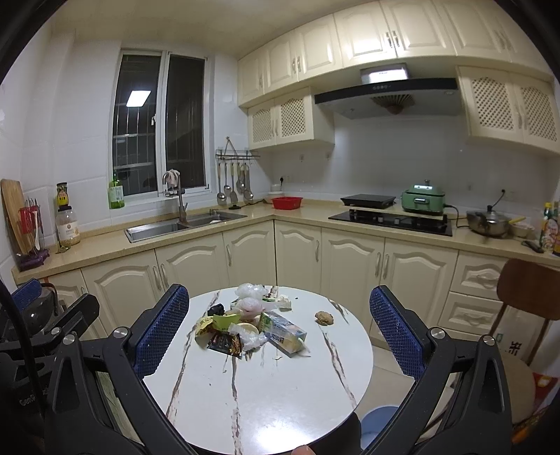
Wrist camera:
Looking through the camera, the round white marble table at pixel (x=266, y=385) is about 32.3 cm away.
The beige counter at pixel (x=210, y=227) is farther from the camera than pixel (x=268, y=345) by 75.8 cm.
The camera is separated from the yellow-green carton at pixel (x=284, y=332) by 42.3 cm.
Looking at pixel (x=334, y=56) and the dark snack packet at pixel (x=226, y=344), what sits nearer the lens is the dark snack packet at pixel (x=226, y=344).
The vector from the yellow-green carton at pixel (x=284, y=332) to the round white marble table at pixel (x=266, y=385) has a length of 12.7 cm.
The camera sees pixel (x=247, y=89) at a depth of 173.6 cm.
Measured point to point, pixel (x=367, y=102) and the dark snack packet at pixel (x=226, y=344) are 143.3 cm apart.
